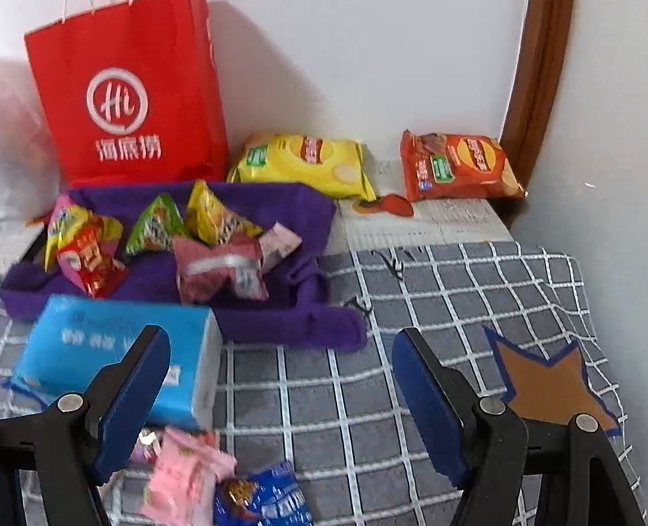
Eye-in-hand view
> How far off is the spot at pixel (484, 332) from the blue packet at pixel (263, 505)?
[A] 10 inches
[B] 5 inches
[A] 10 inches
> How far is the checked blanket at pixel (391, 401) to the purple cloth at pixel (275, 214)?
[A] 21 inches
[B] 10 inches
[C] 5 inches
[B] 10 inches
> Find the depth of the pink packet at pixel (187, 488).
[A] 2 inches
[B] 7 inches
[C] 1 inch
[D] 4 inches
[B] 7 inches
